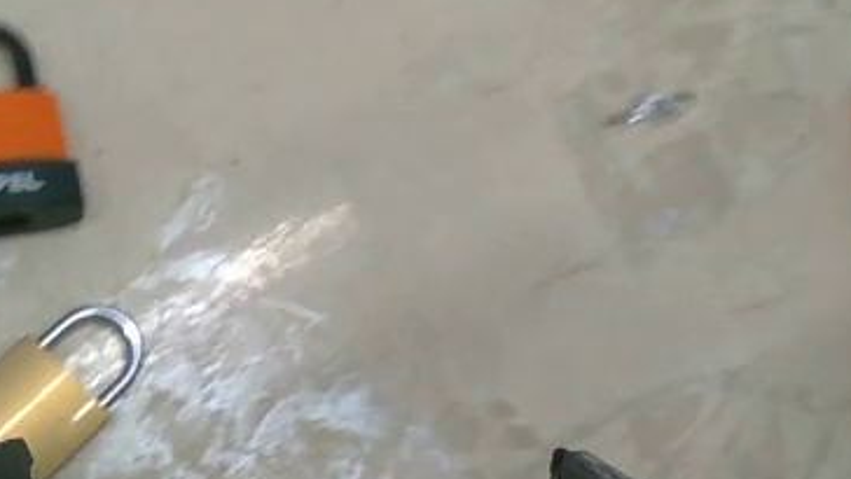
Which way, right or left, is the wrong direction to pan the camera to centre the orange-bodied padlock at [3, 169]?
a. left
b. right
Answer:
b. right
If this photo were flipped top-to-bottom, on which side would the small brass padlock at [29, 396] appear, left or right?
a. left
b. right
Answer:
a. left
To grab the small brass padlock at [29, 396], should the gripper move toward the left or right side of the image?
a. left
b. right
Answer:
a. left
